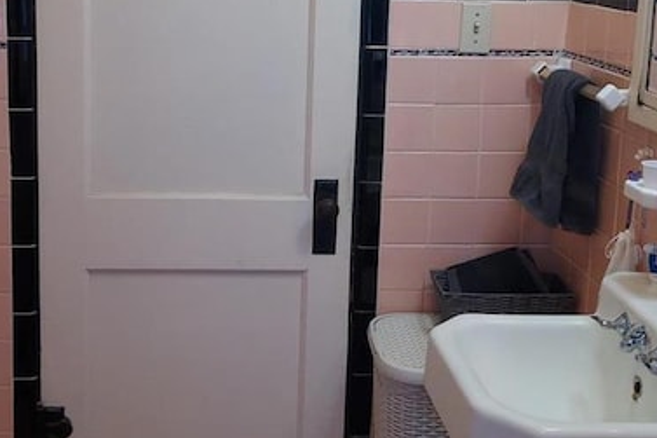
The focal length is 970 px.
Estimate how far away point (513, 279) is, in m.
2.217
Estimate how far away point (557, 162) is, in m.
2.074
